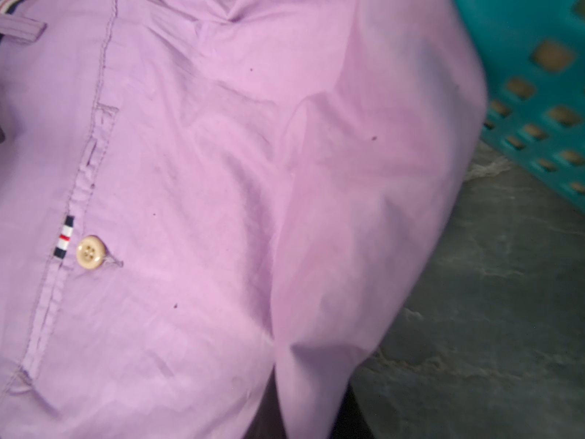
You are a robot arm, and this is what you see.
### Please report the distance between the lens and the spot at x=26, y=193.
About 12.8 centimeters

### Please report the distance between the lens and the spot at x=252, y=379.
About 9.2 centimeters

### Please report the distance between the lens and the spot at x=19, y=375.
About 11.5 centimeters

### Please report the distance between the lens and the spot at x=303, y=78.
About 9.8 centimeters

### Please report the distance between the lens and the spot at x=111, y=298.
About 10.9 centimeters

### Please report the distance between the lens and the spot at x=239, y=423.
About 9.2 centimeters

